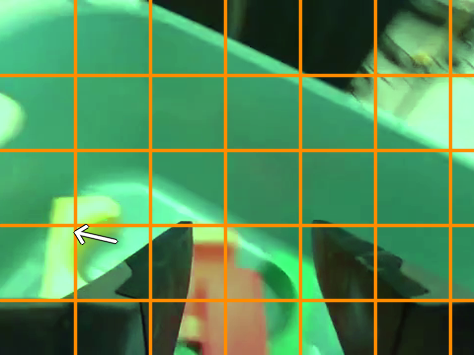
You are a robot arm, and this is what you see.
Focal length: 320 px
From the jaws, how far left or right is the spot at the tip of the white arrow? left: 91 mm
